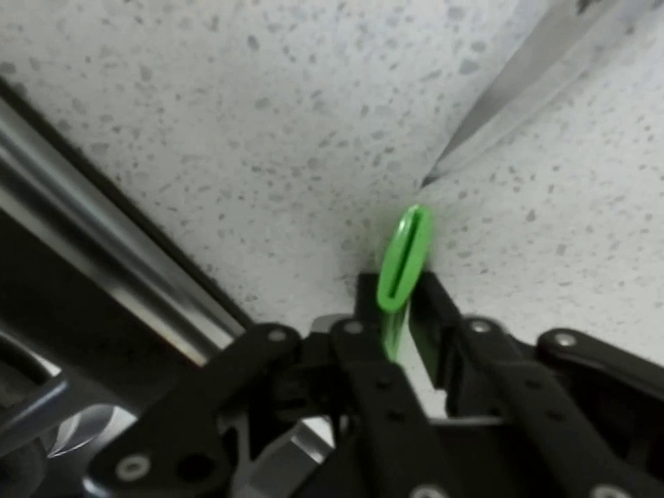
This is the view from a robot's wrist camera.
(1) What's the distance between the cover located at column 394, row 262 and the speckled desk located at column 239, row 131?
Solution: Roughly 5.8 centimeters
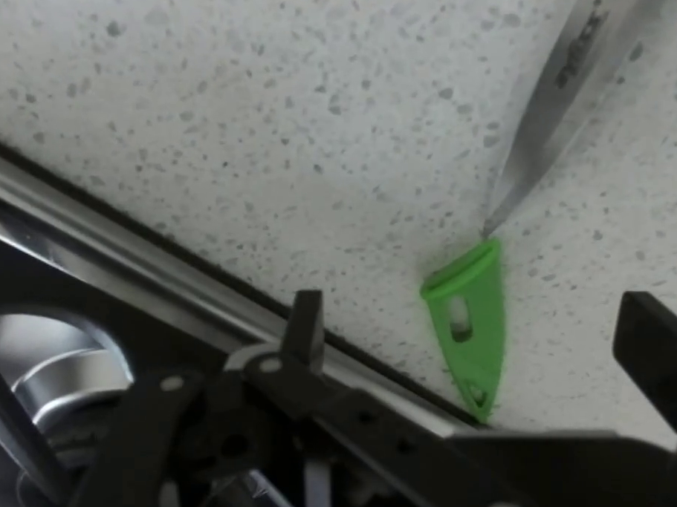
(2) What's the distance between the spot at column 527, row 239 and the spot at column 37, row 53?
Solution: Roughly 15.6 centimeters
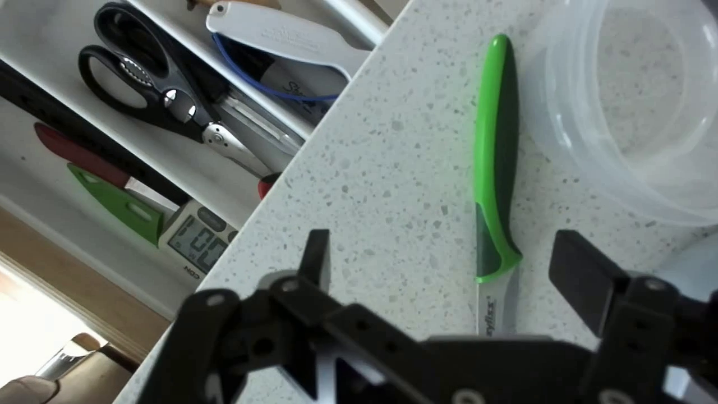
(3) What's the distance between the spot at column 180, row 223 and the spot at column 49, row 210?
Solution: Roughly 10.4 centimeters
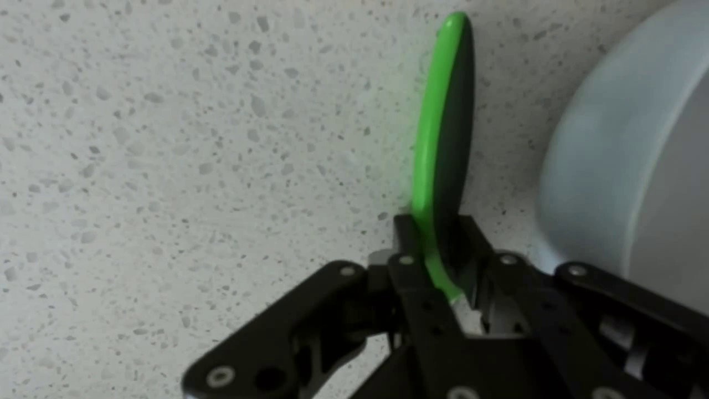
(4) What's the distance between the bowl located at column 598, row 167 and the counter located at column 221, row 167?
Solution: Roughly 12.8 centimeters
